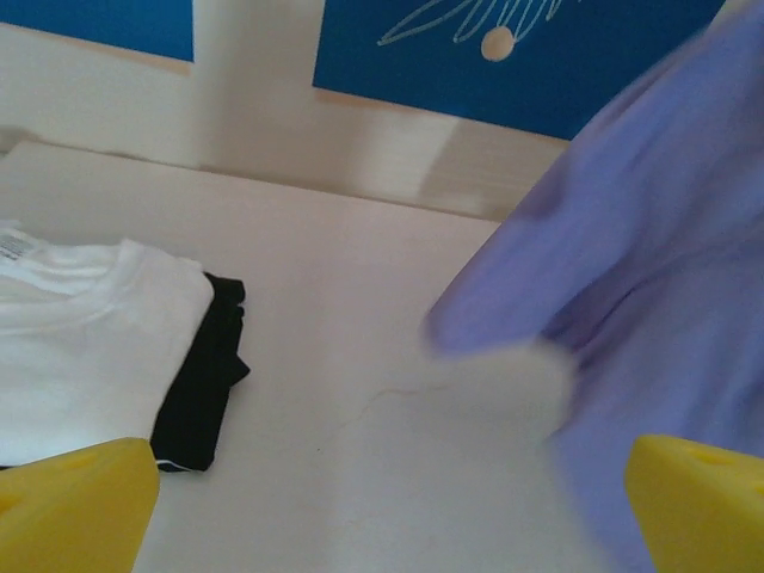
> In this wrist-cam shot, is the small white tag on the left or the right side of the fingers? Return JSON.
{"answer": "left"}
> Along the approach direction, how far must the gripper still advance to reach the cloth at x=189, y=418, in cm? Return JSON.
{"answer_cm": 17.7}
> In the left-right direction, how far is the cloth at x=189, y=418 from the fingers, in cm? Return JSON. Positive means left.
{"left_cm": 13.4}
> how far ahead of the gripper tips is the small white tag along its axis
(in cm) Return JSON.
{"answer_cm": 24.8}
